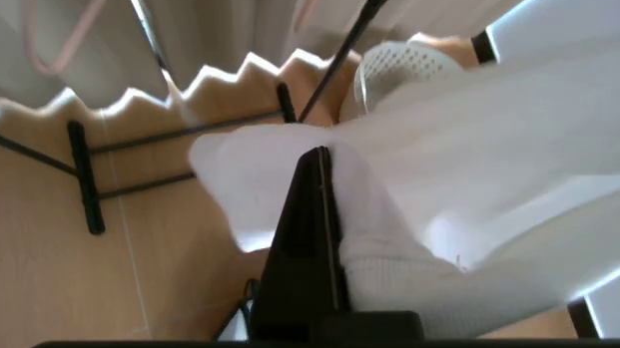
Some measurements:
**Question:** How much distance lies between point (x=216, y=264) and point (x=305, y=91), point to point?
a) 143 cm b) 76 cm c) 40 cm d) 21 cm
**Answer:** b

**Question:** Along the optical axis, what's the offset from point (x=216, y=264) to point (x=380, y=86)?
a) 87 cm b) 23 cm c) 45 cm d) 12 cm
**Answer:** b

**Question:** What is the distance between the camera and point (x=87, y=10)?
a) 74 cm b) 105 cm c) 53 cm d) 148 cm
**Answer:** a

